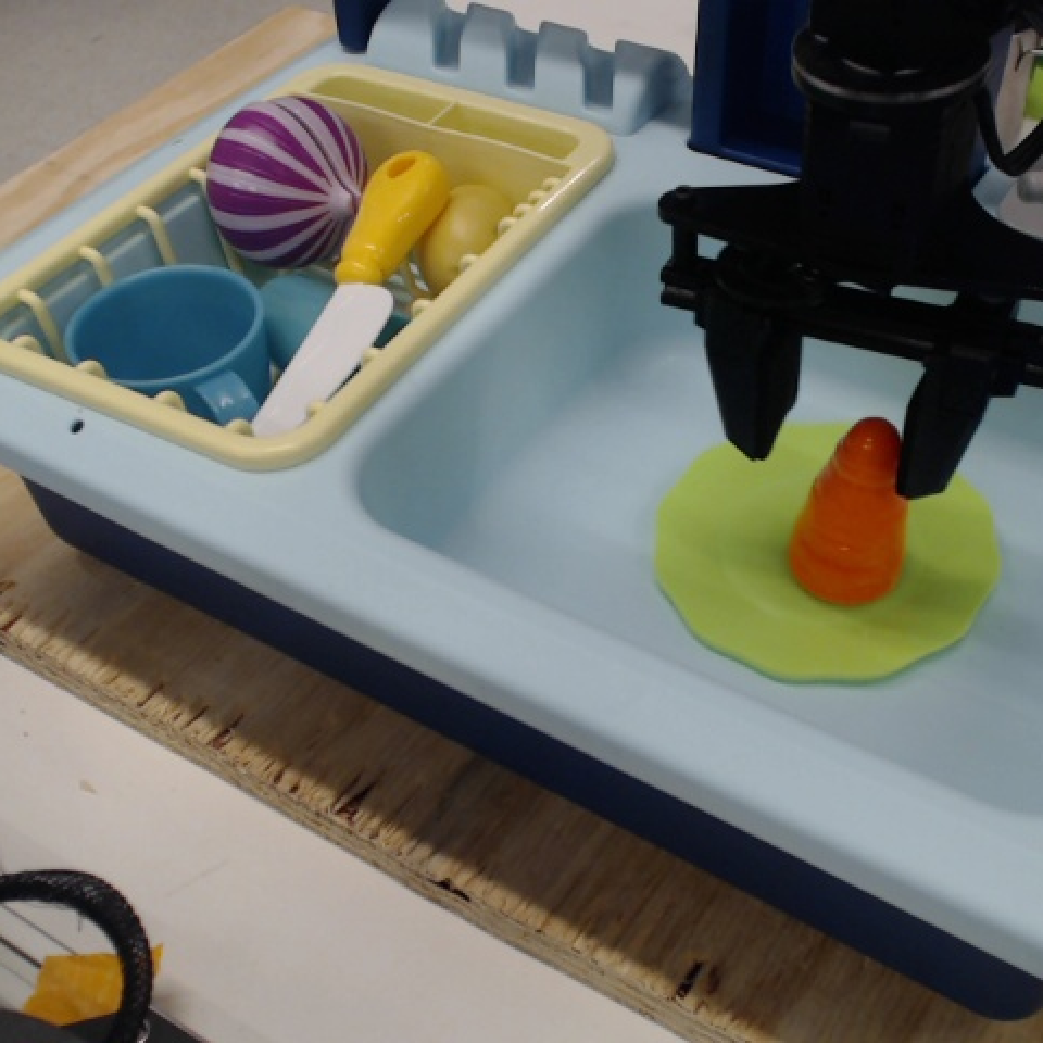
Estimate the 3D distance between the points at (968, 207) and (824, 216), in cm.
4.1
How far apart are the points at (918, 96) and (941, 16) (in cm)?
1.5
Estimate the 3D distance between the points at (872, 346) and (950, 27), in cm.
8.1
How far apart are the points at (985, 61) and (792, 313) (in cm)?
7.6
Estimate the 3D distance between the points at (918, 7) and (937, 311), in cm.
8.0
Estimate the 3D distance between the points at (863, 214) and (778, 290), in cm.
3.9
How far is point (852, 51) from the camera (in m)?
0.262
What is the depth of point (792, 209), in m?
0.310
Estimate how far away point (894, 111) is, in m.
0.257
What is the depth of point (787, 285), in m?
0.320
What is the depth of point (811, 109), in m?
0.273
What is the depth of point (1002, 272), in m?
0.287
